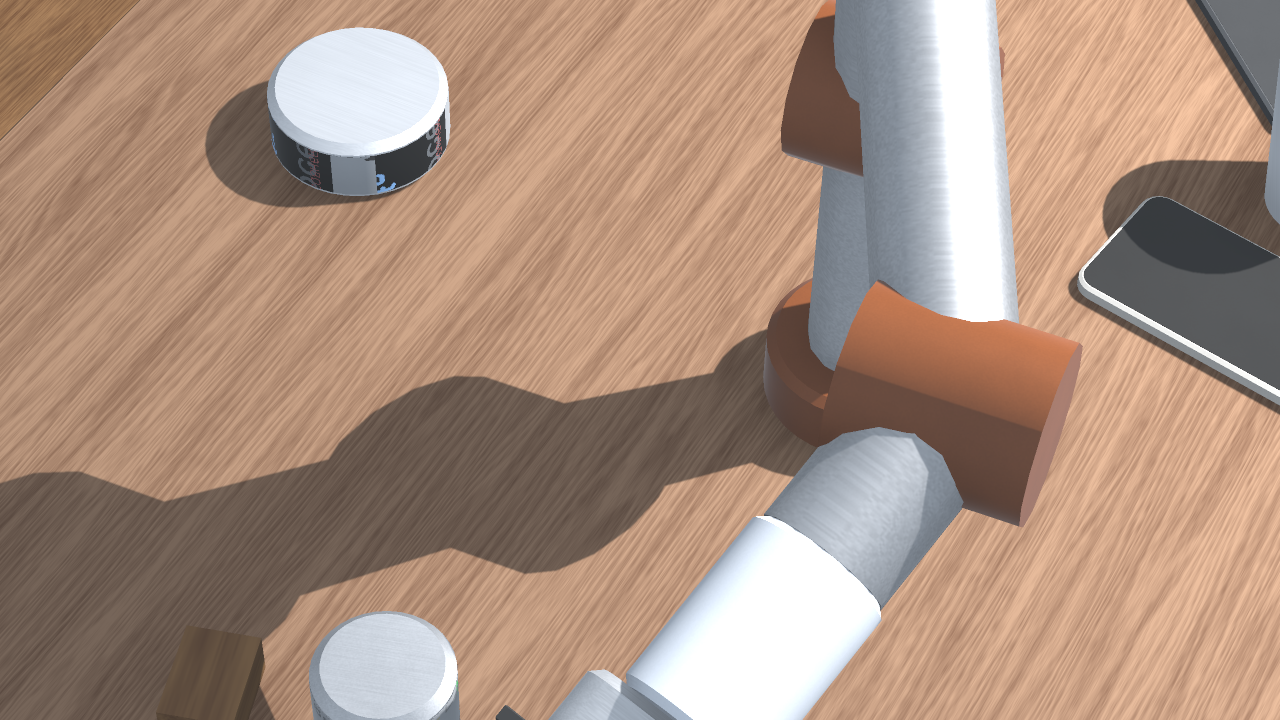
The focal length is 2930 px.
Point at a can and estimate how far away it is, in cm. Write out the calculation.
Location: (359, 111)
Endpoints: (269, 112), (449, 112)
Apparent size = 449 - 269 = 180 px
Actual size ≈ 8.4 cm
Distance from the camera = focal length * actual size / apparent size = 2930 * 8.4 / 180 = 136.7 cm
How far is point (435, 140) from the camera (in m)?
1.370
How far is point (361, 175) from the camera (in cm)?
135.7
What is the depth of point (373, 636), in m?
1.052
